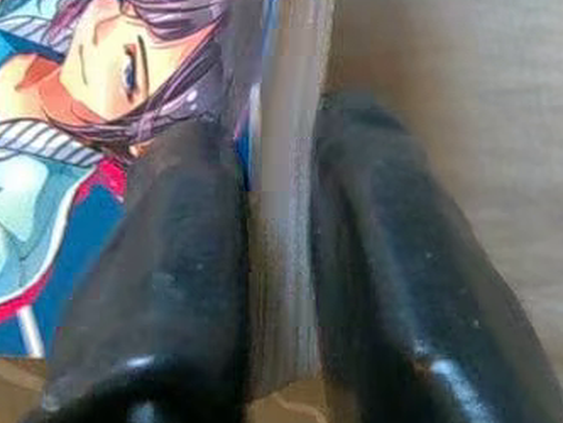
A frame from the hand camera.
The surface at (288, 347) lies at roughly 85 millimeters from the camera.
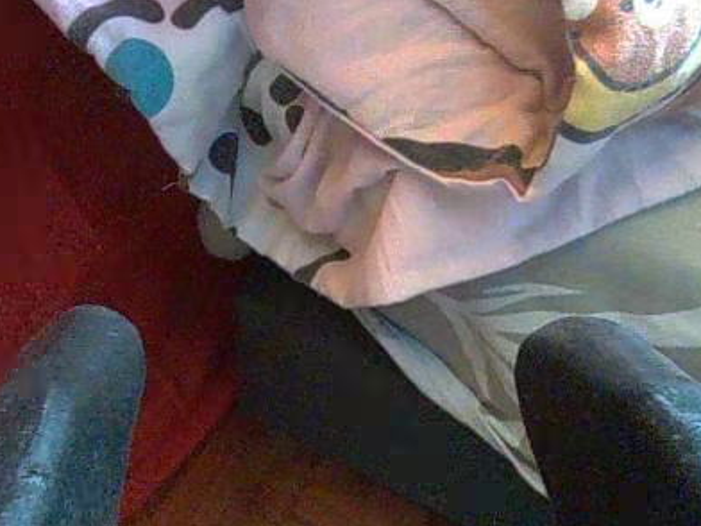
The surface at (456, 93) lies at roughly 232 millimeters from the camera.
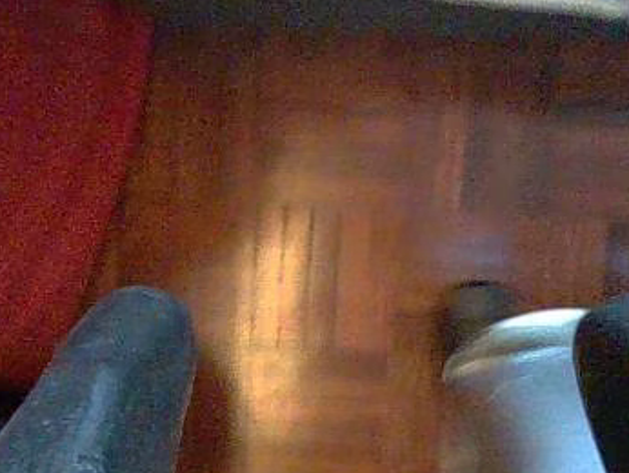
The surface at (453, 146) lies at roughly 622 millimeters from the camera.
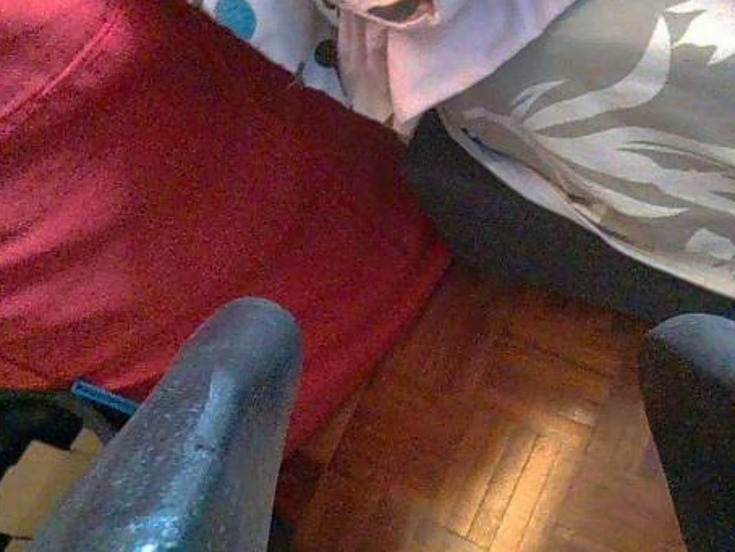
The surface at (282, 269) lies at roughly 576 millimeters from the camera.
